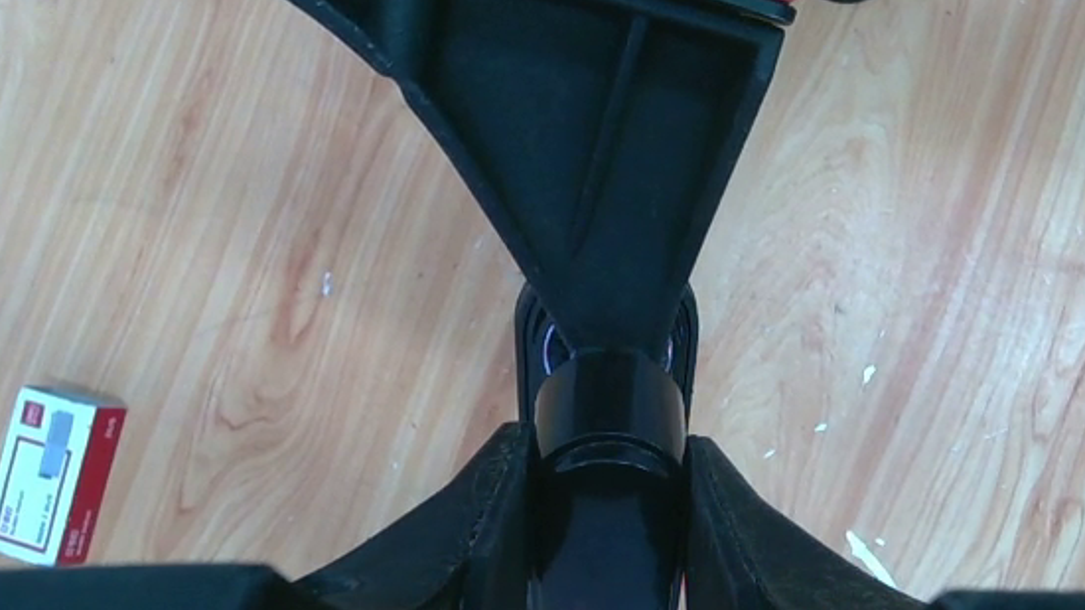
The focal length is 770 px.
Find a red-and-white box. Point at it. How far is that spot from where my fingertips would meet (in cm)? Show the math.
Where the fingertips would meet: at (610, 448), depth ≈ 14.9 cm
Red-and-white box: at (64, 433), depth ≈ 31.1 cm
Ahead = object depth − fingertip depth = 31.1 − 14.9 = 16.2 cm
Right of the fingertips ≈ -22.4 cm
Down from the fingertips ≈ 1.5 cm
Straight-line distance = √(ahead² + right² + down²) = √(16.2² + (-22.4)² + 1.5²) = 27.7 cm
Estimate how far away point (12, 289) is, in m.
0.339
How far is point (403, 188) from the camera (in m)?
0.317
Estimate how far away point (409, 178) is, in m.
0.317
